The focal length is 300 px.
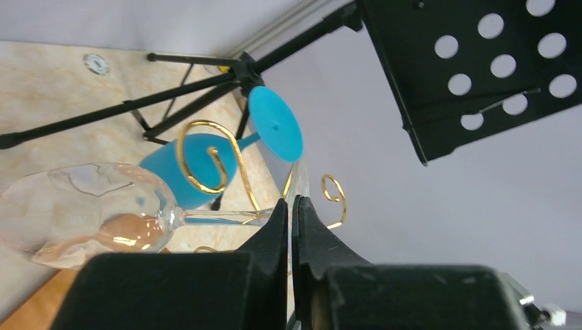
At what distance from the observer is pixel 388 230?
876 millimetres

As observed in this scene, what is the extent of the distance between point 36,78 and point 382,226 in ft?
2.756

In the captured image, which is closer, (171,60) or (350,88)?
(171,60)

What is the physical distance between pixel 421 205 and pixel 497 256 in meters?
0.231

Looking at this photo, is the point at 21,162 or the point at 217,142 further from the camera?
the point at 21,162

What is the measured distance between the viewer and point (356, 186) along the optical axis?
878mm

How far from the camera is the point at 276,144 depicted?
0.262 m

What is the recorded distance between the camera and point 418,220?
0.834 m

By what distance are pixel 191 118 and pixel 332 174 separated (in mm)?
431

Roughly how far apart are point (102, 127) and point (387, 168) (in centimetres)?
67.4

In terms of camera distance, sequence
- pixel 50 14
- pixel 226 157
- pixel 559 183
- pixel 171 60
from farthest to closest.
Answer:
pixel 559 183, pixel 171 60, pixel 50 14, pixel 226 157

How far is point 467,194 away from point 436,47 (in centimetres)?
57.6

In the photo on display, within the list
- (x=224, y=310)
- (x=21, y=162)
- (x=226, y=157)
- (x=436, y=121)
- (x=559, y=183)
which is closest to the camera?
(x=224, y=310)

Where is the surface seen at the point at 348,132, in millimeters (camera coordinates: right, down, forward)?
(150, -92, 841)

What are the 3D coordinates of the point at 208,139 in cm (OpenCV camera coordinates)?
(-9.0, -2.7, 30.6)

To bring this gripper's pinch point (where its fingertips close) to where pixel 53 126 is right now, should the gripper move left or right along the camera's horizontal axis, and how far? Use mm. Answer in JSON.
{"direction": "left", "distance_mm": 308}

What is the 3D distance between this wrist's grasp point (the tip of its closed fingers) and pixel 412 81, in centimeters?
24.9

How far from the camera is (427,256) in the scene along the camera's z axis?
2.800 ft

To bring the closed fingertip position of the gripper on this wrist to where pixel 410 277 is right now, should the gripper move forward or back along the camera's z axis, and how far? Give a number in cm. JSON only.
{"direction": "back", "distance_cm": 11.7}

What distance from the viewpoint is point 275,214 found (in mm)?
116

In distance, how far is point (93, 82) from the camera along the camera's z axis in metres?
0.505

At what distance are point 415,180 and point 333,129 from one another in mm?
265

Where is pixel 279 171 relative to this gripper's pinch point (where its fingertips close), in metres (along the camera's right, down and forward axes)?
(-0.051, 0.001, 0.784)

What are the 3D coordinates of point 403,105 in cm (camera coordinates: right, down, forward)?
(12.2, -6.7, 33.6)

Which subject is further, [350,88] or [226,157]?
[350,88]

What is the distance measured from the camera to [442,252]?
32.80 inches

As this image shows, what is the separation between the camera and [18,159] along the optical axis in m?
0.380
